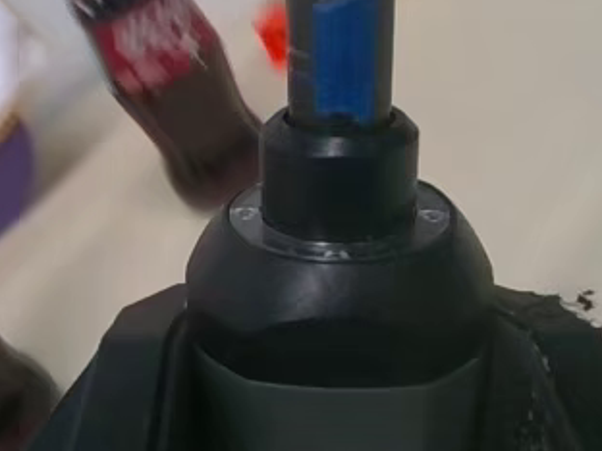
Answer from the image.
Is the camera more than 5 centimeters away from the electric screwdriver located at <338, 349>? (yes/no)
yes
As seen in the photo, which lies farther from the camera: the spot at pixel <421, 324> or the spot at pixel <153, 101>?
spot at pixel <153, 101>
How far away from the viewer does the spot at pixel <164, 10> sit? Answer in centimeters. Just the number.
33.1
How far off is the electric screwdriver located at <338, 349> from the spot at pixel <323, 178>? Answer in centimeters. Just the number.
1.7
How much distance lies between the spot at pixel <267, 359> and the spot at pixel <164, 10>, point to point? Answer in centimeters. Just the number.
28.3
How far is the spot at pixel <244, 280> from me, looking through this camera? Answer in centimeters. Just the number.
7.8
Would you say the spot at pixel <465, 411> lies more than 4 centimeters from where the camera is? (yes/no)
yes
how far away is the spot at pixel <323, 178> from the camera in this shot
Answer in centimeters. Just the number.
7.5
